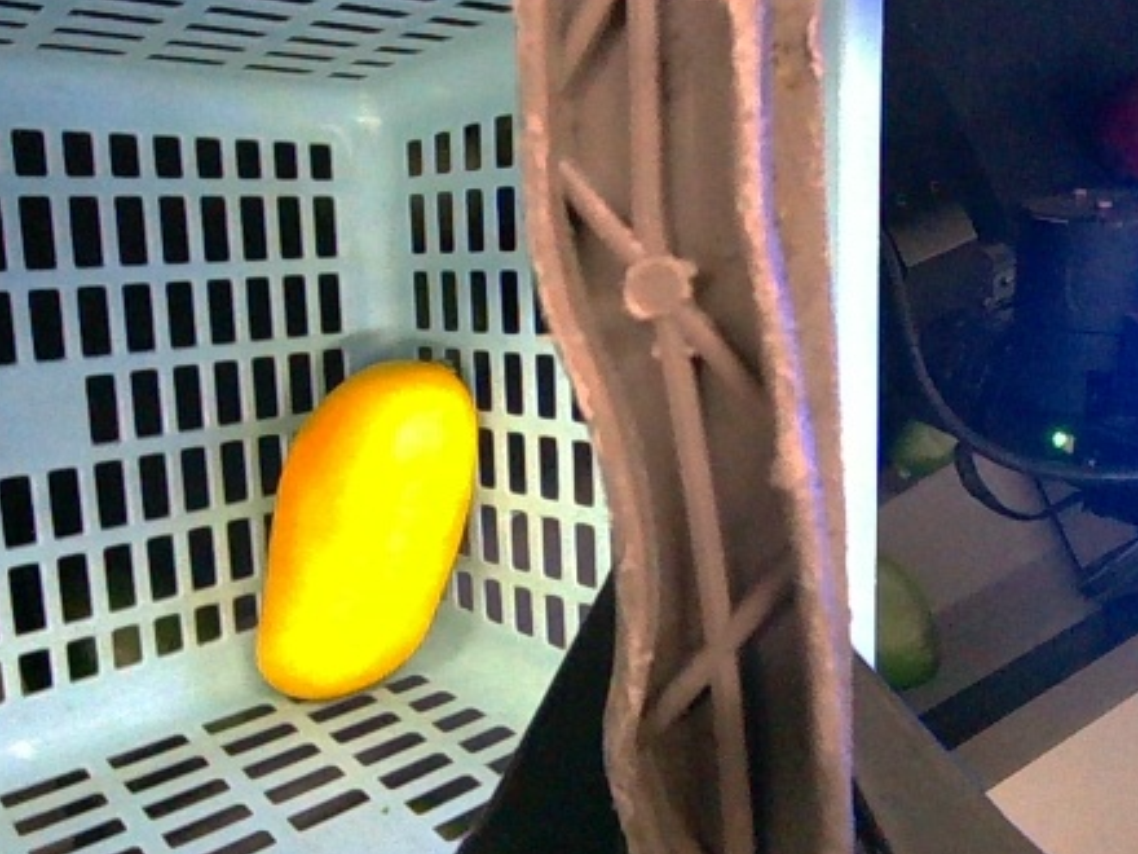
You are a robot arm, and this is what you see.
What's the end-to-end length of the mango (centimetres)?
11 cm end to end.
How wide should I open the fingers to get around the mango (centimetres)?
My estimate is 6 cm.
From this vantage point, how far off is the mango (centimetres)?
Its depth is about 32 cm.
